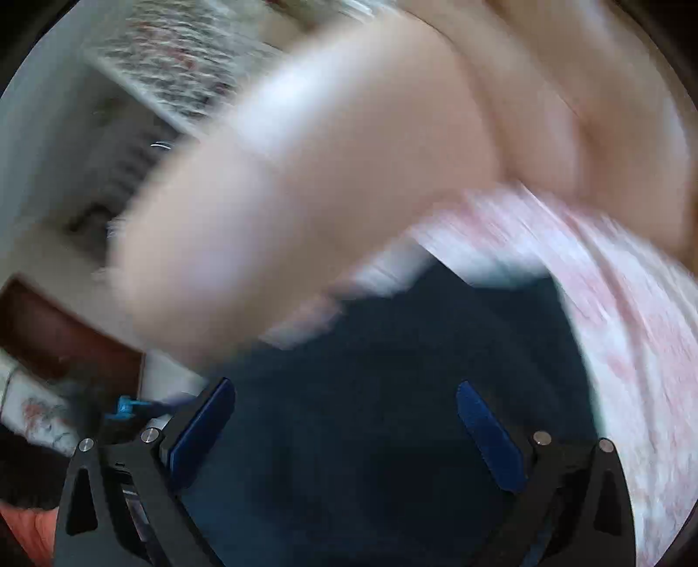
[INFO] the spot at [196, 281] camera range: 22.7 centimeters
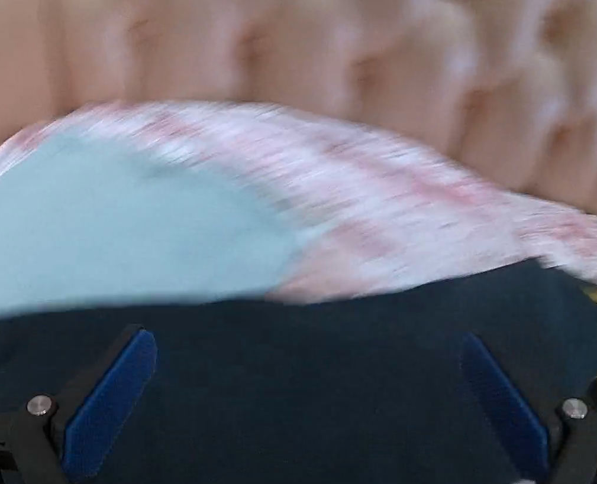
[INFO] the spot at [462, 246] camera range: 25.4 centimeters
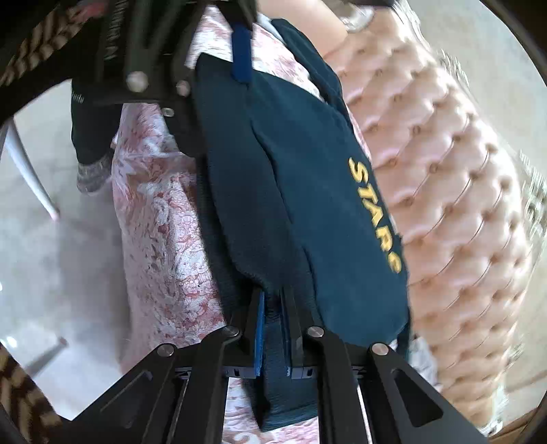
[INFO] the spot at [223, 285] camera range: 11.2 centimeters
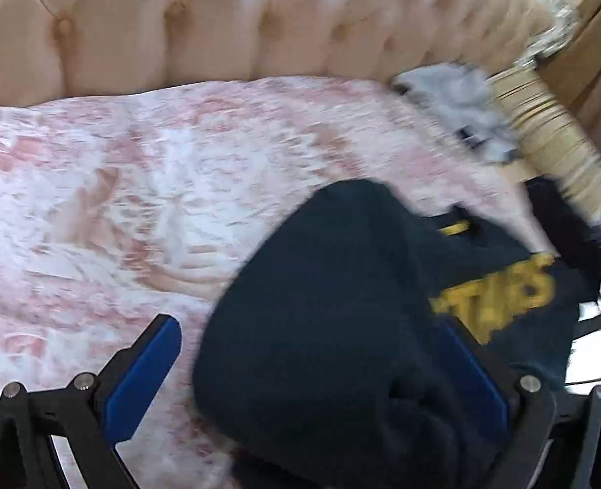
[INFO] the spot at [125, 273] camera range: 16.9 centimeters
